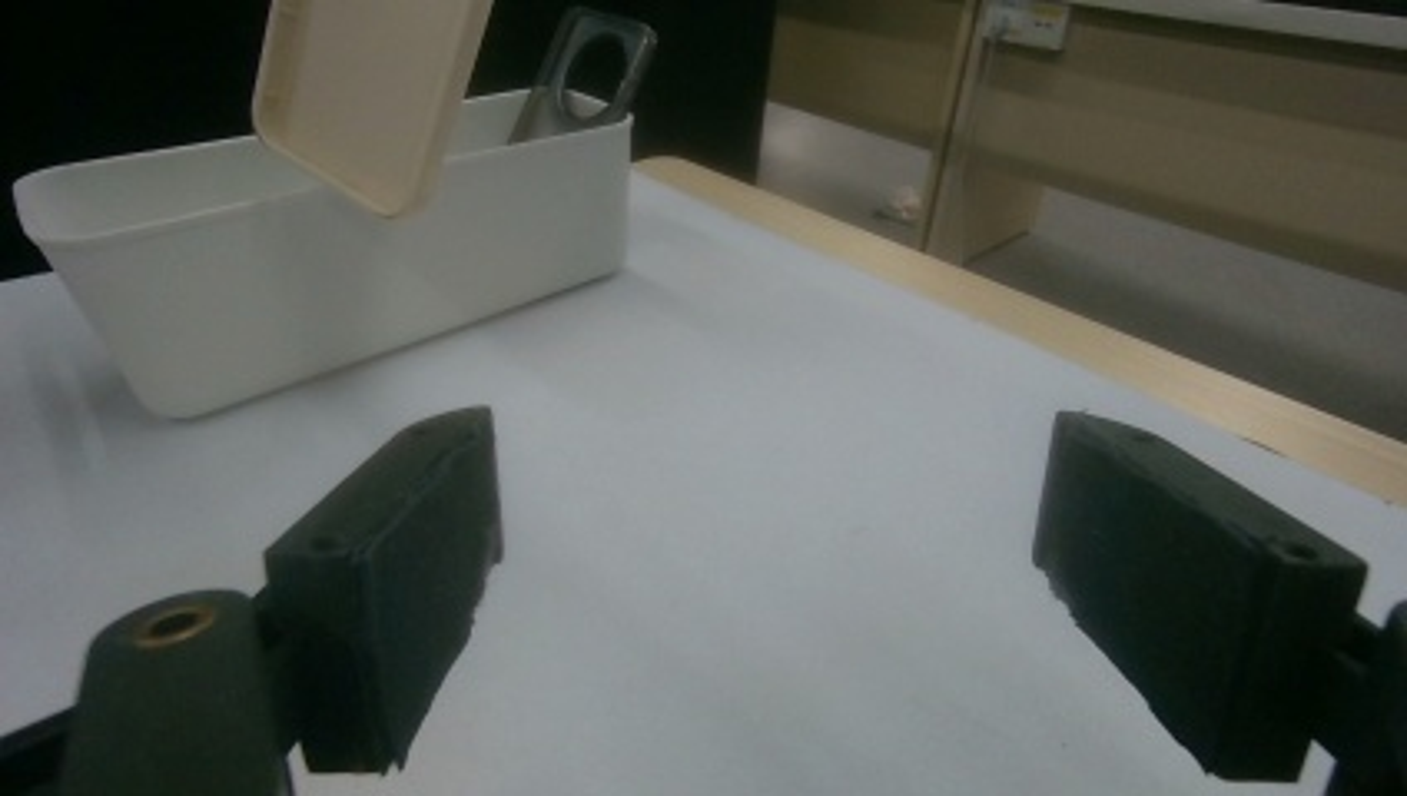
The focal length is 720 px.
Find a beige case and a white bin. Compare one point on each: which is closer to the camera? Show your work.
Beige case: at (370, 58), depth: about 26.9 cm
White bin: at (240, 280), depth: about 30.7 cm
Comparison: 26.9 < 30.7
Closer to the camera: beige case
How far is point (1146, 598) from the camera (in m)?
0.08
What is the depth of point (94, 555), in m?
0.26
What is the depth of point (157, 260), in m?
0.28
